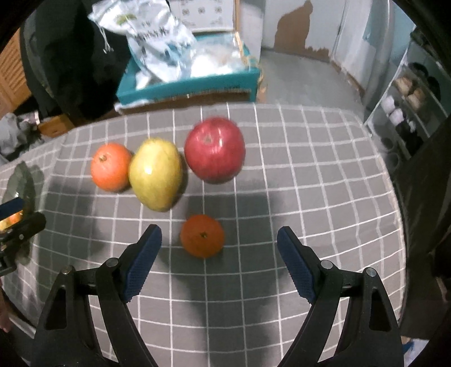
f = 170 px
range to the small tangerine at (202, 239) - 155 mm
the yellow-green mango-shaped fruit at (155, 174) camera depth - 165 mm
the small tangerine at (202, 239) width (real) - 45 mm
the glossy red apple at (214, 149) z distance from camera - 172 mm
